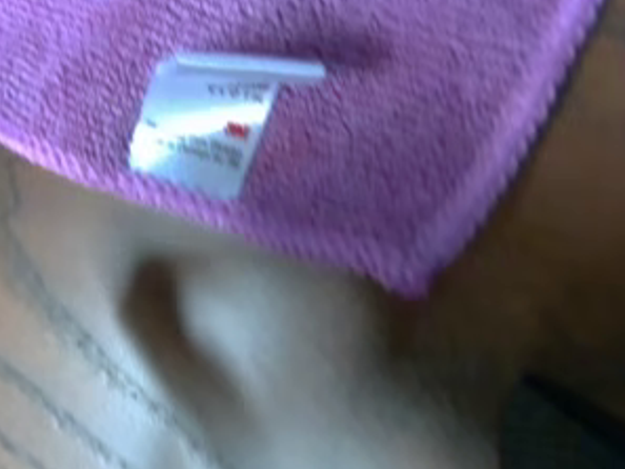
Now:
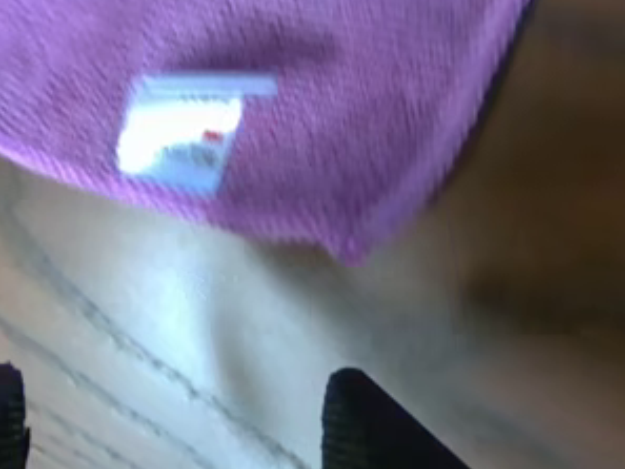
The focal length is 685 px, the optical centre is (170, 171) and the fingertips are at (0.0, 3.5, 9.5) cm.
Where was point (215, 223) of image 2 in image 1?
[240, 235]
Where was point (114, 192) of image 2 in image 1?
[123, 191]
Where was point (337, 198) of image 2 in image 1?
[383, 212]
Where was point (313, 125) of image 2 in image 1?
[353, 124]
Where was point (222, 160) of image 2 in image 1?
[247, 160]
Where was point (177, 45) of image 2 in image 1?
[207, 27]
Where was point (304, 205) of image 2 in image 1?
[344, 217]
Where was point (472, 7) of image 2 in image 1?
out of view
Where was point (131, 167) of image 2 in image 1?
[143, 162]
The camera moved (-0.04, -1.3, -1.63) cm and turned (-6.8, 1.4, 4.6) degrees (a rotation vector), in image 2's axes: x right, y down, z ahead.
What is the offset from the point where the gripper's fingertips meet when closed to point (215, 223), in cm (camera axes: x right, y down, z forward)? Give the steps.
In image 1: (240, 235)
Lens distortion: small
Without the rotation = (240, 235) rotated by (6.8, -1.4, -4.6) degrees = (225, 148)
Parallax in y = 148 − 223 = -75 px
Pixels from centre = 148 − 171 = -23 px
Depth = (focal length × move down − pixels from centre × move ahead) / parallax = (685 × (-1.3) − (-23) × (-1.63)) / (-75) = (-890.5 − 37.49) / (-75) = -927.99 / (-75) = 12.4 cm
Right of the camera = (x − centre x) × depth / focal length = (215 − 170) × 12.4 / 685 = 0.8 cm
Down from the camera = (y − centre y) × depth / focal length = (223 − 171) × 12.4 / 685 = 0.9 cm
From the fingertips = (right, down, depth) − fingertips = (0.8, 0.9, 12.4) − (0.0, 3.5, 9.5) = (0.8, -2.6, 2.9) cm
Would the fingertips close on that exact spot? no
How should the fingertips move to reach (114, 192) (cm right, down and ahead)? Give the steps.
In image 1: (123, 191)
Lens distortion: small
Without the rotation = (123, 191) rotated by (6.8, -1.4, -4.6) degrees = (104, 114)
Parallax in y = 114 − 192 = -78 px
Pixels from centre = 114 − 171 = -57 px
Depth = (focal length × move down − pixels from centre × move ahead) / parallax = (685 × (-1.3) − (-57) × (-1.63)) / (-78) = (-890.5 − 92.91) / (-78) = -983.41 / (-78) = 12.6 cm
Right of the camera = (x − centre x) × depth / focal length = (114 − 170) × 12.6 / 685 = -1.0 cm
Down from the camera = (y − centre y) × depth / focal length = (192 − 171) × 12.6 / 685 = 0.4 cm
From the fingertips = (right, down, depth) − fingertips = (-1.0, 0.4, 12.6) − (0.0, 3.5, 9.5) = (-1.0, -3.1, 3.1) cm
Would the fingertips close on that exact spot? no
